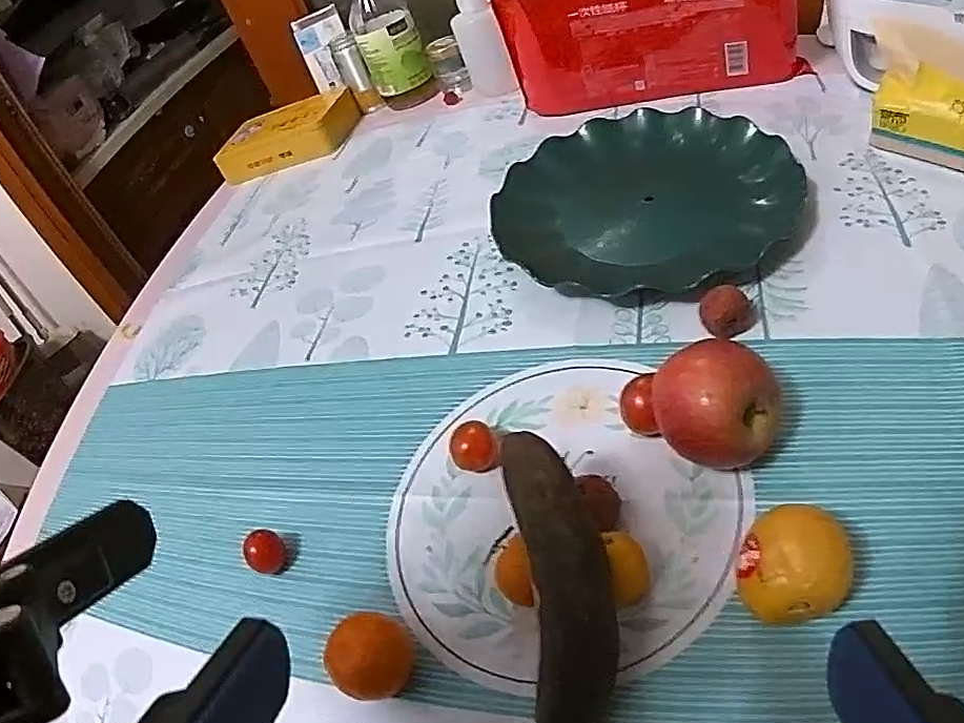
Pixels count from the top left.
- Quick check: is the apple too wide for fingers that open to 30 mm? Write 1 for yes and 0 for no.
- 1
- Picture-wise, does getting the blackened banana to the green scalloped dish seen at (650, 215) require moving it down or up?
- Up
- Seen in the photo, is the white patterned plate seen at (442, 554) positioned left or right of the apple?
- Left
- If the robot picked up the green scalloped dish seen at (650, 215), would it need to carry it left or right to reach the large orange seen at (795, 562)?
- Right
- So in this shot, is the blackened banana right or left of the large orange seen at (795, 562)?
- Left
- i need to know: does the green scalloped dish seen at (650, 215) go farther from the camera or closer to the camera when it's moved to the large orange seen at (795, 562)?
- Closer
